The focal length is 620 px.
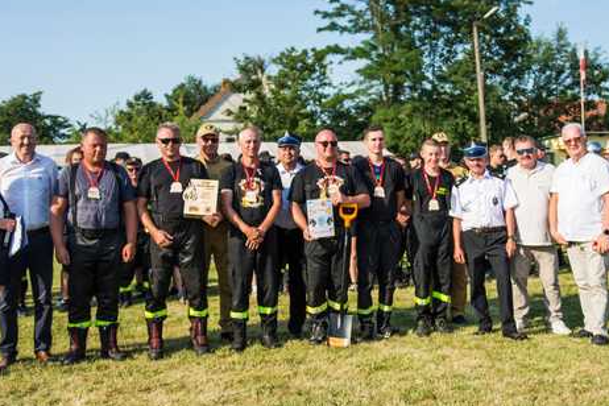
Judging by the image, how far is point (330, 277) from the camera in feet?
23.1

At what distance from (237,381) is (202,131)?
9.61 feet

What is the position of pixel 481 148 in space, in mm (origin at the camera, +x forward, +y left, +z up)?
(6896, -2014, 621)

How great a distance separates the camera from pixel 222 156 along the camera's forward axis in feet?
27.2

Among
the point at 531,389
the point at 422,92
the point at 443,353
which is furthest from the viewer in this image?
the point at 422,92

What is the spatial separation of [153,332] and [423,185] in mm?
3409

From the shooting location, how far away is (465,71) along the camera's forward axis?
36029 millimetres

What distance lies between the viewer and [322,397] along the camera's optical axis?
5212 mm

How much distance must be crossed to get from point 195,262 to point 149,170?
1097mm

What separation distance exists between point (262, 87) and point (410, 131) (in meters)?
10.4

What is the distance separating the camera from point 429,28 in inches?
1392

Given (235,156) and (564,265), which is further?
(235,156)

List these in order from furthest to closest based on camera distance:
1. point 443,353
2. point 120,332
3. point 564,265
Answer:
point 564,265 > point 120,332 > point 443,353

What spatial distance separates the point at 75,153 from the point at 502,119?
33.9 meters

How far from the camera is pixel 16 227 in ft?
20.8

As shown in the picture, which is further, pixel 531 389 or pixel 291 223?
pixel 291 223

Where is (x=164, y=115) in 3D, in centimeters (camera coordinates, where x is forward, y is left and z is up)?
(4634, 1032, 649)

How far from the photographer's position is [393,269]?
23.4 feet

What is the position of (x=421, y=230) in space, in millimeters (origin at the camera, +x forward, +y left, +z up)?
(7233, -1377, -318)

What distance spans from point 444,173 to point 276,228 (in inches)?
82.9

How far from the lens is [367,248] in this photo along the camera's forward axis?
7.03 metres

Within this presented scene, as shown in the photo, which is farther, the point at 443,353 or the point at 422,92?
the point at 422,92

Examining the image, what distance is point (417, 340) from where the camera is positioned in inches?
272
